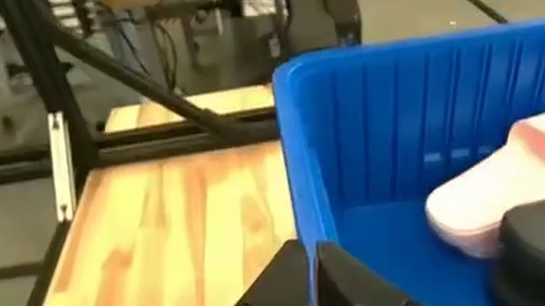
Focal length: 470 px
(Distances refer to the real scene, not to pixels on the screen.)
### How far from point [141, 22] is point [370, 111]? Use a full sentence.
A straight line from point [370, 111] to point [141, 22] would be 149.9 cm long.

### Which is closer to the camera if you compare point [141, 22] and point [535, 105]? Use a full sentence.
For point [141, 22] versus point [535, 105], closer to the camera is point [535, 105].

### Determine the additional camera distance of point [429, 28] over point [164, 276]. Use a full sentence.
The depth gap between point [164, 276] and the farther point [429, 28] is 293.6 cm.

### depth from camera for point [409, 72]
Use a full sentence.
Point [409, 72] has a depth from the camera of 50.0 cm.

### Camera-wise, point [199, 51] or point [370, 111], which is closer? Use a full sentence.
In the comparison between point [199, 51] and point [370, 111], the closer to the camera is point [370, 111].

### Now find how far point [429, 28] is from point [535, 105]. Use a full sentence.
The distance separating point [535, 105] and point [429, 28] is roughly 319.1 cm.

